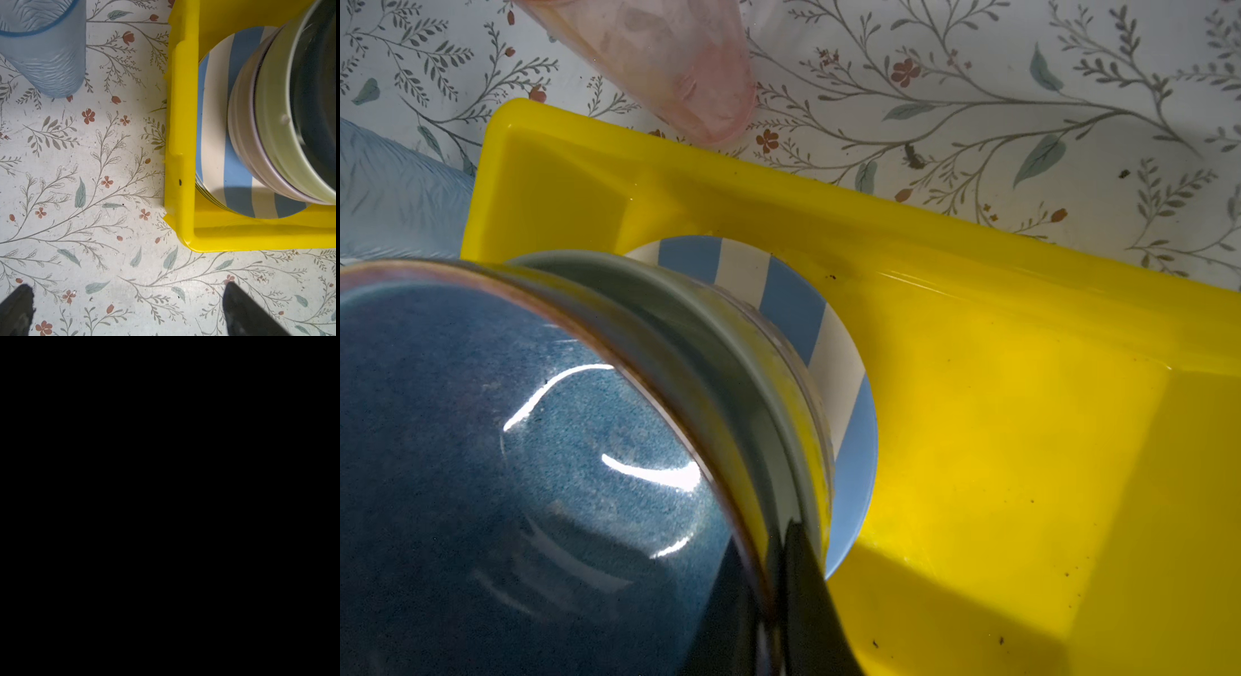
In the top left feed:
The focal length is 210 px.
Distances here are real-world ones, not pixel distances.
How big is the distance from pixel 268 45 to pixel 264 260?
0.843ft

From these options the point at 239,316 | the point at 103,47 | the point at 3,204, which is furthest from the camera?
the point at 103,47

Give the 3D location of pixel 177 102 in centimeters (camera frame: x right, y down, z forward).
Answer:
(0.6, -5.1, 18.5)

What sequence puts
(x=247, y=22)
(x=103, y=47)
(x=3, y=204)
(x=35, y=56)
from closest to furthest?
(x=35, y=56) → (x=3, y=204) → (x=103, y=47) → (x=247, y=22)

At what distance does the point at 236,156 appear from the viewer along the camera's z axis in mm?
265

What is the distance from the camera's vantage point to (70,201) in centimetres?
24.4

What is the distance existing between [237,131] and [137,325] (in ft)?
0.818

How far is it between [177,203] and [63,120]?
16.6 centimetres

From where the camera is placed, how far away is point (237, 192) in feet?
0.860

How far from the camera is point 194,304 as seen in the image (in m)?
0.295

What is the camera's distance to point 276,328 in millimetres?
75

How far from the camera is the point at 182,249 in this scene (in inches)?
11.42

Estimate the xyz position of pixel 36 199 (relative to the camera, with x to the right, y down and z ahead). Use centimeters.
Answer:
(-15.8, 3.5, 23.1)

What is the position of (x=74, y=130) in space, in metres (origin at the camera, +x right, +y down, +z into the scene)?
(-0.115, -0.043, 0.246)

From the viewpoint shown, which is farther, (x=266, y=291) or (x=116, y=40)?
(x=266, y=291)

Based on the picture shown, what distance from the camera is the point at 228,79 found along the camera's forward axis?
0.864ft

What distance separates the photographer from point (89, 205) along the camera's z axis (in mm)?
251

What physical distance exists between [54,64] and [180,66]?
4.05 inches

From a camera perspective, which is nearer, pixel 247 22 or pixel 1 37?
pixel 1 37

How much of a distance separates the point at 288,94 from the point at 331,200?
0.076 metres

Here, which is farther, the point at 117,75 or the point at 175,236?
the point at 175,236

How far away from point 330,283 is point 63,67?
1.449ft

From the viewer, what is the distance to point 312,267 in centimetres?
35.2
